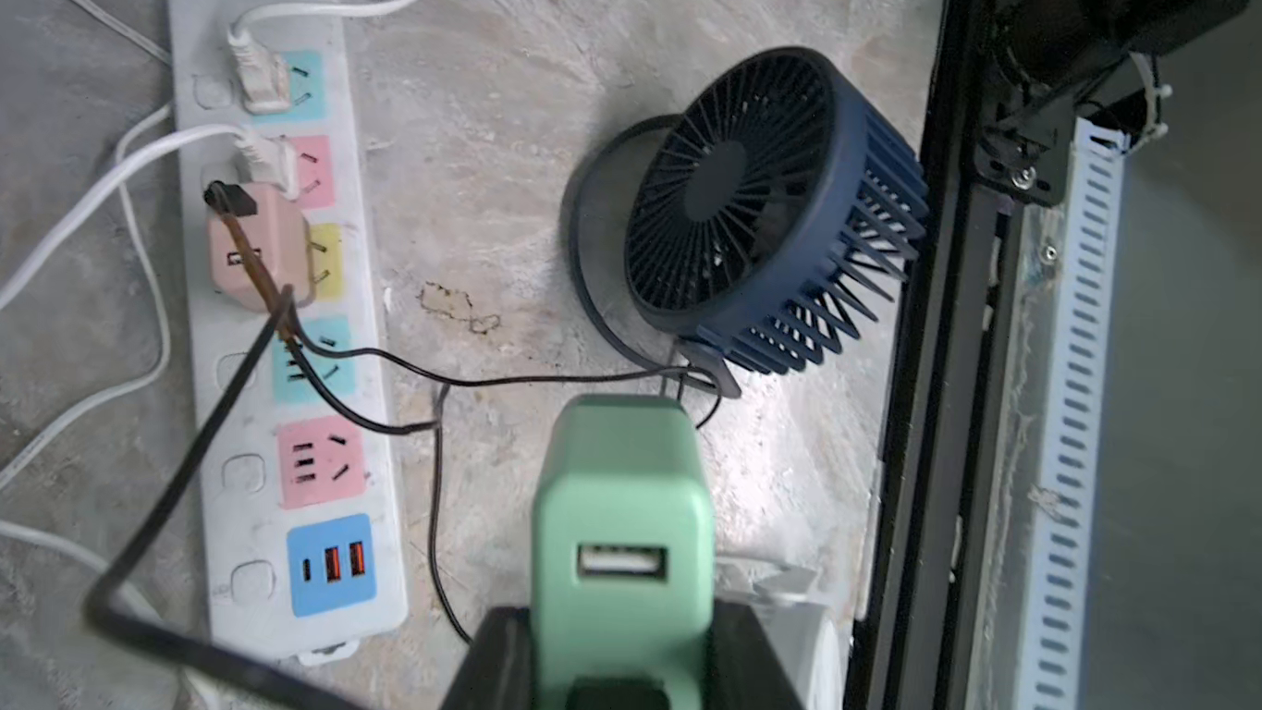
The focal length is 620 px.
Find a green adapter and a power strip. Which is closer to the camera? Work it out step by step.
Green adapter: at (625, 513), depth ~ 7.5 cm
Power strip: at (299, 478), depth ~ 27.1 cm
Compare the depths: 7.5 < 27.1
Closer to the camera: green adapter
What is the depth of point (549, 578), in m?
0.076
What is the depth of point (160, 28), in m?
0.321
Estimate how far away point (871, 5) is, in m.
0.417
